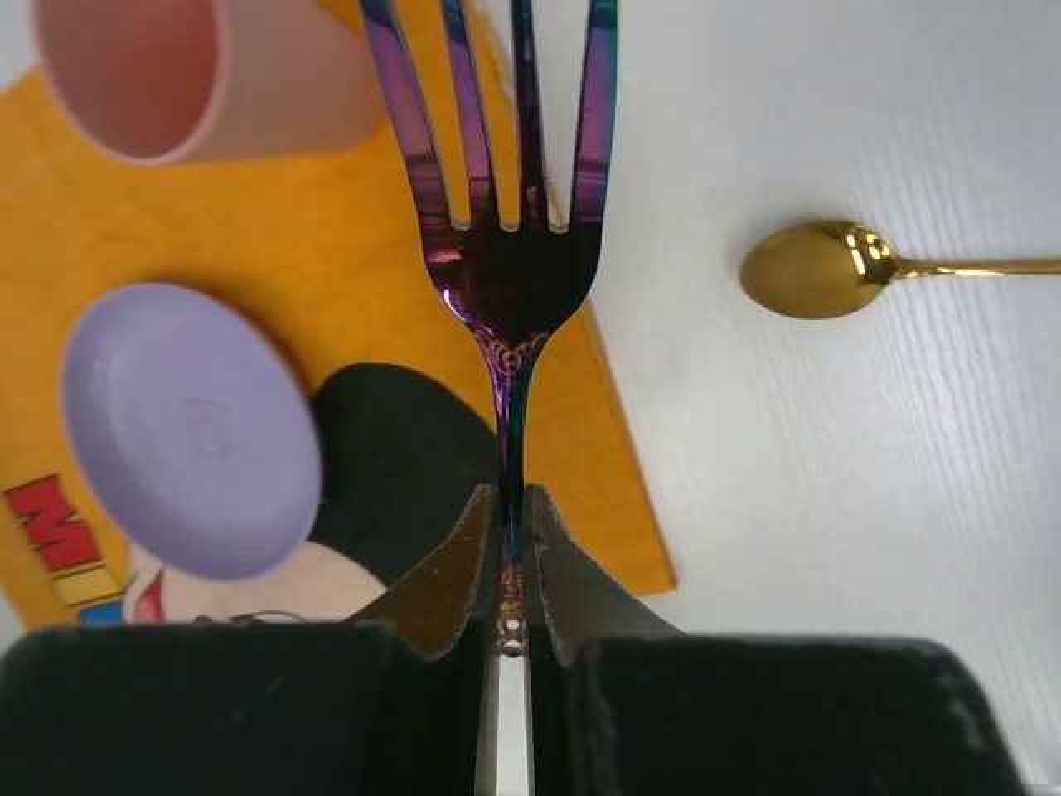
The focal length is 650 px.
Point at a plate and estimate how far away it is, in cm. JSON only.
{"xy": [189, 422], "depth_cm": 43.0}
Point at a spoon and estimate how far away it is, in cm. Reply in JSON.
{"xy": [819, 269], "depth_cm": 27.5}
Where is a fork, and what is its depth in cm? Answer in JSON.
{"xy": [514, 282], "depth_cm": 12.7}
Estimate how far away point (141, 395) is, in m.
0.434
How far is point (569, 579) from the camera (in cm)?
9.0
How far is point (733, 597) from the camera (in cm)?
34.9
